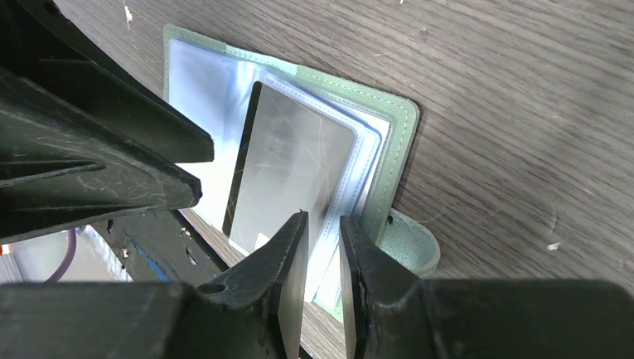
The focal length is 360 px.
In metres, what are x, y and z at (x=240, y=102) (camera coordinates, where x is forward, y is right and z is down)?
(0.175, -0.037, -0.037)

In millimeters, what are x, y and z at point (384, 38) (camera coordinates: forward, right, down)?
(129, 25, -51)

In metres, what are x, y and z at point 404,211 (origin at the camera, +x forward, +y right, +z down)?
(0.138, 0.034, 0.012)

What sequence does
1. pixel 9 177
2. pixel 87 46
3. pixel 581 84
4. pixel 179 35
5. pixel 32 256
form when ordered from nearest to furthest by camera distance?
pixel 581 84 → pixel 9 177 → pixel 87 46 → pixel 179 35 → pixel 32 256

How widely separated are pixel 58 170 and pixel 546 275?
0.167 m

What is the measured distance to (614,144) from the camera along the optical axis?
94 mm

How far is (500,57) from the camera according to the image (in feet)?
0.351

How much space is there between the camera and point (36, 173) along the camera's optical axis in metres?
0.125

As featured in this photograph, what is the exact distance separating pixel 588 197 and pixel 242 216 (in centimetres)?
14.6

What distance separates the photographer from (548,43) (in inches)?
3.88

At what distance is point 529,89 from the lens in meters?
0.104

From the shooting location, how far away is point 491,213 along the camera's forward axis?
0.118m

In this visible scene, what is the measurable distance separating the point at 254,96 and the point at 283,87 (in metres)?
0.018

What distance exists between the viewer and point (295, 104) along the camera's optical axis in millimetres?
154

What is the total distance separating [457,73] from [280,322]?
0.093m

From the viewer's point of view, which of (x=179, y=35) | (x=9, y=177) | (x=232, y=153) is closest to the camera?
(x=9, y=177)

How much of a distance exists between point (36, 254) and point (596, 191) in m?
0.664

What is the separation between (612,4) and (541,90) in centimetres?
2.5

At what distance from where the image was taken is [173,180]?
0.140m

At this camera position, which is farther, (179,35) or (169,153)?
(179,35)

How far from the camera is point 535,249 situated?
111 millimetres

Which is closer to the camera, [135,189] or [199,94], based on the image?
[135,189]
